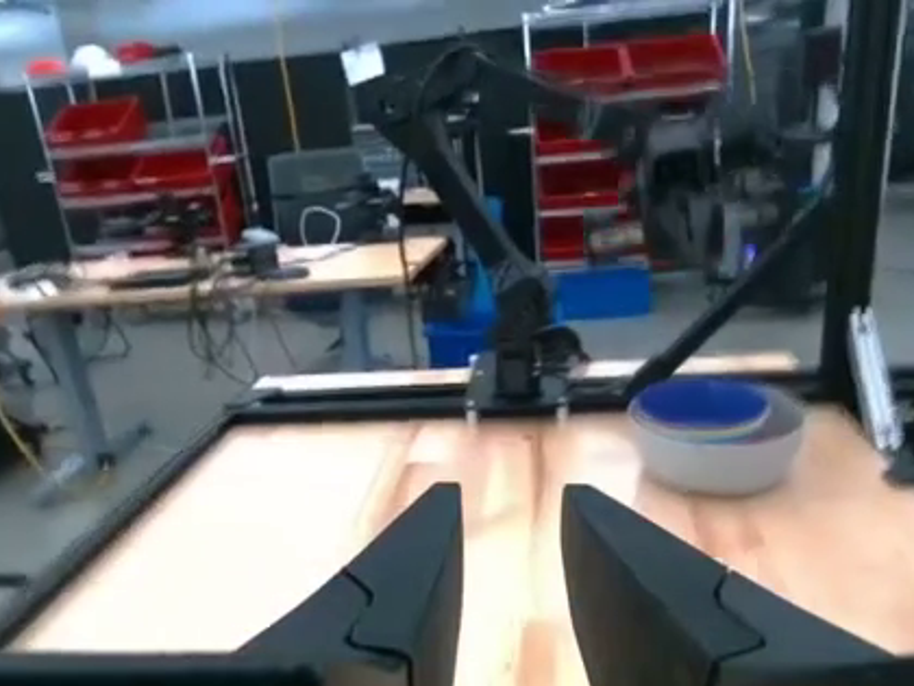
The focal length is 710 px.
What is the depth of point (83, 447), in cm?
330.2
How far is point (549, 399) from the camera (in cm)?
86.5
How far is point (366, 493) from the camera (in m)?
0.732
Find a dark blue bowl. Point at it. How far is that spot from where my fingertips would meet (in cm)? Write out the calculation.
Where the fingertips would meet: at (515, 523), depth ≈ 11.0 cm
Dark blue bowl: at (701, 406), depth ≈ 70.5 cm
Ahead = object depth - fingertip depth = 70.5 - 11.0 = 59.5 cm
Right of the fingertips ≈ 24.2 cm
Down from the fingertips ≈ -1.3 cm
Total distance = √(ahead² + right² + down²) = √(59.5² + 24.2² + (-1.3)²) = 64.2 cm
